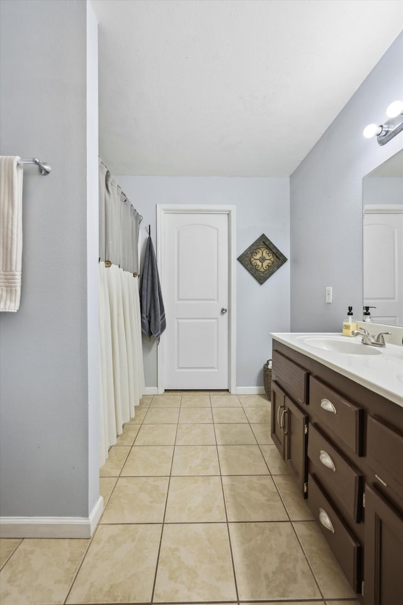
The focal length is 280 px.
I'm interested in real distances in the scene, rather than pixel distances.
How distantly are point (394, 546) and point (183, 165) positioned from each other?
287 cm

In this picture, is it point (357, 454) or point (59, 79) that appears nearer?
point (357, 454)

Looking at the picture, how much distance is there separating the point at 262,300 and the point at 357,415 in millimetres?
2196

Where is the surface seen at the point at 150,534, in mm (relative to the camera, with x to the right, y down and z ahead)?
(-225, 1026, 1234)

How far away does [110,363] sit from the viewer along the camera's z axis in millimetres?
1835

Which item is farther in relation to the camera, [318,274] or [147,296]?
[147,296]

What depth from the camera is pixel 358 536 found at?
0.86 metres

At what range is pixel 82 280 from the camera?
1230 mm

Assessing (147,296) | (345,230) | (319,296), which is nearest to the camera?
(345,230)

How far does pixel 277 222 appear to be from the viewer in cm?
300

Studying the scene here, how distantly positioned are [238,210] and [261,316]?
3.83ft

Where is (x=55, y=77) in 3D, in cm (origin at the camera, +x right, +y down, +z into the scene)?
(-63, -97, 120)

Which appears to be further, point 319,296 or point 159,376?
point 159,376

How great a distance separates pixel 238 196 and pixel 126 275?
5.02ft

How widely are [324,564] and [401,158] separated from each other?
186cm

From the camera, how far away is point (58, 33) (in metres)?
1.20

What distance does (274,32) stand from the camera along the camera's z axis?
4.51 ft

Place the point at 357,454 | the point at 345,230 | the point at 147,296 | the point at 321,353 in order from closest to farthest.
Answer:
1. the point at 357,454
2. the point at 321,353
3. the point at 345,230
4. the point at 147,296

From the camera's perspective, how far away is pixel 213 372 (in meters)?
3.08

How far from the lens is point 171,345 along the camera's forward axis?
3051mm

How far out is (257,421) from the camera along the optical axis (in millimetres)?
2348

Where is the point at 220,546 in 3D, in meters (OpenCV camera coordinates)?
(0.08, 1.02, 1.17)

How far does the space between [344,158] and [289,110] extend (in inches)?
20.1
